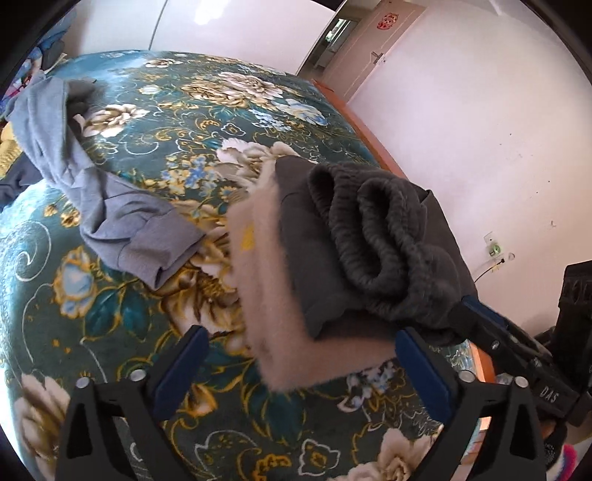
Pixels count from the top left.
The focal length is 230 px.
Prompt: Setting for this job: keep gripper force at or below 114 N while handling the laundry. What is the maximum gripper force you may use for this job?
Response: I may use at most 114 N of gripper force.

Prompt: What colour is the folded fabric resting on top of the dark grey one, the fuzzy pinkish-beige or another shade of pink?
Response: The pinkish-beige one is underneath, not on top.

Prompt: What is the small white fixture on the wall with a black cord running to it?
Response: A wall power outlet

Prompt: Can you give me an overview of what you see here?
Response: I'm looking at a bed with a patterned cover in a room with pale walls and a door in the background. A stack of folded fabric items sits on the bed in front of my gripper, and a loose grey-blue garment lies to the left. More clothing is piled at the left edge.

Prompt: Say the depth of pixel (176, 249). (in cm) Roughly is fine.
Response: I'd estimate 23 cm.

